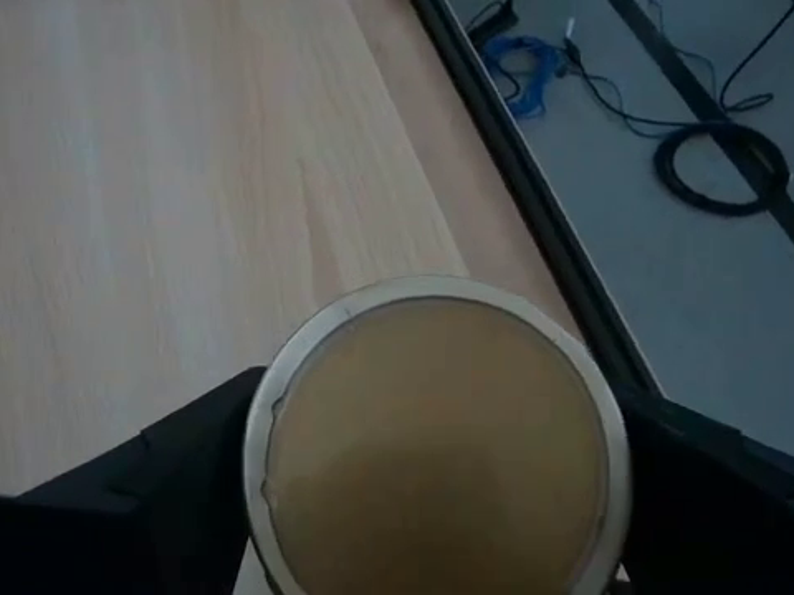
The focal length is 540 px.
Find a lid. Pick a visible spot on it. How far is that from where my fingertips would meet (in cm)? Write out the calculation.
Where the fingertips would meet: pixel (421, 390), depth ~ 10.9 cm
Lid: pixel (437, 465), depth ~ 8.2 cm
Forward = object depth - fingertip depth = 8.2 - 10.9 = -2.7 cm
Right of the fingertips ~ 0.0 cm
Down from the fingertips ~ 0.7 cm
Total distance = sqrt(forward**2 + right**2 + down**2) = sqrt((-2.7)**2 + 0.0**2 + 0.7**2) = 2.8 cm
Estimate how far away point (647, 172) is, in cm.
133.6
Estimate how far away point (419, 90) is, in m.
0.44
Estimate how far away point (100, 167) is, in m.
0.24
